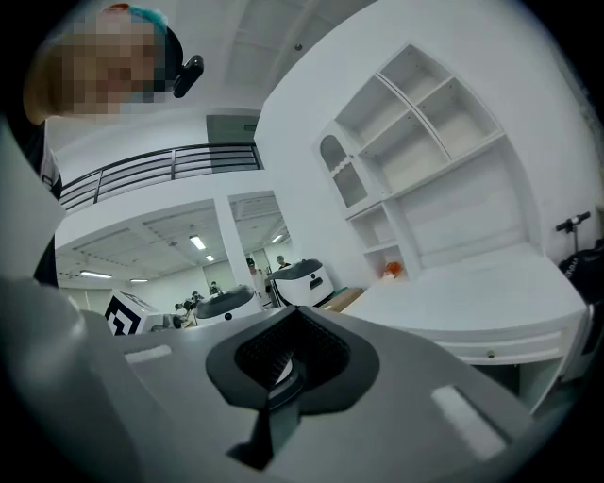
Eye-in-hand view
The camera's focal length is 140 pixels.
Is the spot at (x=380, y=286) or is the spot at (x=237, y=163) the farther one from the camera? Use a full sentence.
Between the spot at (x=237, y=163) and the spot at (x=380, y=286), the one that lies farther from the camera is the spot at (x=237, y=163).
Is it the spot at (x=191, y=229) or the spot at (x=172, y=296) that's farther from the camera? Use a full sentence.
Of the spot at (x=191, y=229) and the spot at (x=172, y=296), the one farther from the camera is the spot at (x=172, y=296).
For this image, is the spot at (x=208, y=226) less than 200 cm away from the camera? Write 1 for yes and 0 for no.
0
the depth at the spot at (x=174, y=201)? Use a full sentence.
The camera sees the spot at (x=174, y=201) at a depth of 157 cm.
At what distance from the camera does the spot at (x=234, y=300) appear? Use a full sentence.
The range from the camera to the spot at (x=234, y=300) is 94 cm.
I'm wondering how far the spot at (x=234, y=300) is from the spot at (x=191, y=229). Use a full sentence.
The vector from the spot at (x=191, y=229) to the spot at (x=234, y=300) has a length of 280 cm.
